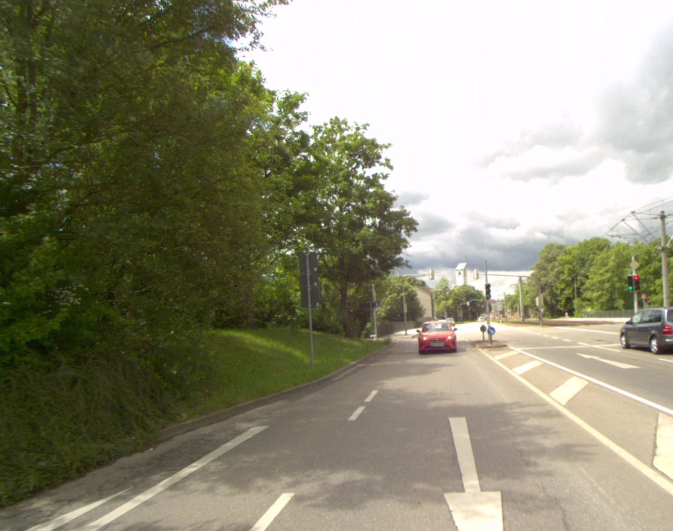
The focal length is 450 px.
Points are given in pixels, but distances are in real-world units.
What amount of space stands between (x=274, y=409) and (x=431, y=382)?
4148 mm

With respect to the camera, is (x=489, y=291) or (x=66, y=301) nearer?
(x=66, y=301)

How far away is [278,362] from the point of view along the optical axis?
1549cm

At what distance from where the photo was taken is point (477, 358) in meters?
16.9

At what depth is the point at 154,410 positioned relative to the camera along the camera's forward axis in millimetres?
7727

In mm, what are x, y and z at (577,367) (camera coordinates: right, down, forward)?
(7125, 2946, 11820)

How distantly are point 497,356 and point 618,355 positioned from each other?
14.7 ft

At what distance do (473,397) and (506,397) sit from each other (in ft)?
2.24

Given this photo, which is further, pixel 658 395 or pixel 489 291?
pixel 489 291

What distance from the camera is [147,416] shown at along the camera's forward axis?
737 cm

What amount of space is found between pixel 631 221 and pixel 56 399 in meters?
29.6

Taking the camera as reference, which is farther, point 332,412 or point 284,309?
point 284,309

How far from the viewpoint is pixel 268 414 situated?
29.3ft

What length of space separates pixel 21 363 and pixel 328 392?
6.42 metres

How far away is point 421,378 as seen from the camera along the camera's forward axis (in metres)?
12.0

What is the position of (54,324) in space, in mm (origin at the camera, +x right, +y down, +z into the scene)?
(-3244, 763, 6256)

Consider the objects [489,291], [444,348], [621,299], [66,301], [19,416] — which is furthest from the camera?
[621,299]

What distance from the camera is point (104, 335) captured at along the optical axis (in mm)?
7478

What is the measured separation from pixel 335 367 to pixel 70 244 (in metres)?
9.10

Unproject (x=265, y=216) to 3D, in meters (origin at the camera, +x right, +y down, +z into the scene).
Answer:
(-1.13, -0.84, 8.72)

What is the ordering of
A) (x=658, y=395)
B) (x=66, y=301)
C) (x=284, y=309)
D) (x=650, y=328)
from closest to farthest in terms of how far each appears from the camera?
(x=66, y=301)
(x=658, y=395)
(x=650, y=328)
(x=284, y=309)

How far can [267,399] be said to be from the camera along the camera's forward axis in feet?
31.9

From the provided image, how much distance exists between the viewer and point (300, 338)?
2132 centimetres
